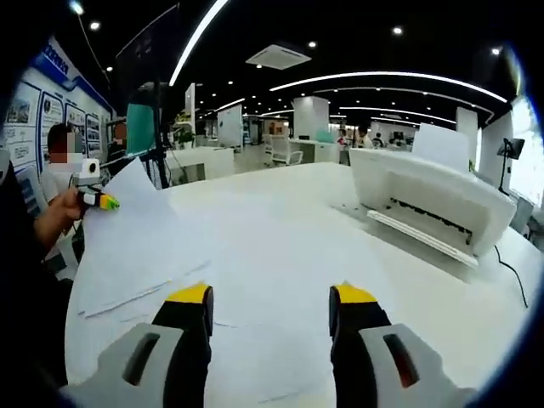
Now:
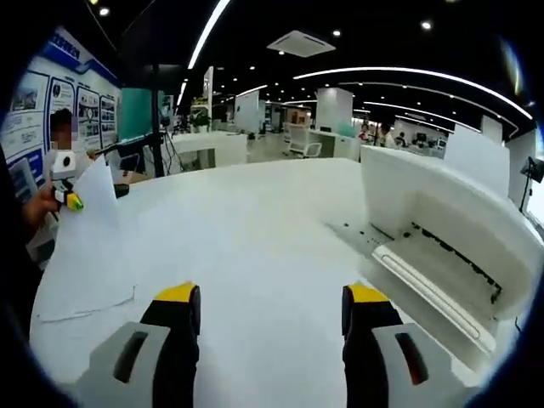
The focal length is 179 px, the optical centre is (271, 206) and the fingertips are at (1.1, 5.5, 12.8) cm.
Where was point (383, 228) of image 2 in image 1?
[371, 205]
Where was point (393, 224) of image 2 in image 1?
[378, 202]
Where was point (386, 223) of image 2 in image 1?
[372, 200]
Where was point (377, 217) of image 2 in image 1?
[366, 198]
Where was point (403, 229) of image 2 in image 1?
[385, 204]
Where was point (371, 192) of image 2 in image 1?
[361, 182]
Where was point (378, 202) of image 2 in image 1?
[365, 186]
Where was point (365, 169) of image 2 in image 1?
[354, 167]
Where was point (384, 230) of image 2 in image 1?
[372, 207]
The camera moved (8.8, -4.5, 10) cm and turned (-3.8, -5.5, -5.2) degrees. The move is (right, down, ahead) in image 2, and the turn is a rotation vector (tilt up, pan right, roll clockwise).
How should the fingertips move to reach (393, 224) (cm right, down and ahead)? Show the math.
Match in image 1: (378, 202)
Lens distortion: too large to triangulate
Depth ≈ 24.5 cm
Right of the camera ≈ 20.1 cm
Down from the camera ≈ 3.0 cm
Offset = (right, down, depth) − fingertips = (20.1, 3.0, 24.5) − (1.1, 5.5, 12.8) = (19.0, -2.5, 11.7) cm
Between the fingers? no
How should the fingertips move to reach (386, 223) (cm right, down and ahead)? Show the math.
Match in image 1: (372, 200)
Lens distortion: too large to triangulate
Depth ≈ 26.0 cm
Right of the camera ≈ 19.7 cm
Down from the camera ≈ 2.8 cm
Offset = (right, down, depth) − fingertips = (19.7, 2.8, 26.0) − (1.1, 5.5, 12.8) = (18.6, -2.7, 13.2) cm
Between the fingers? no
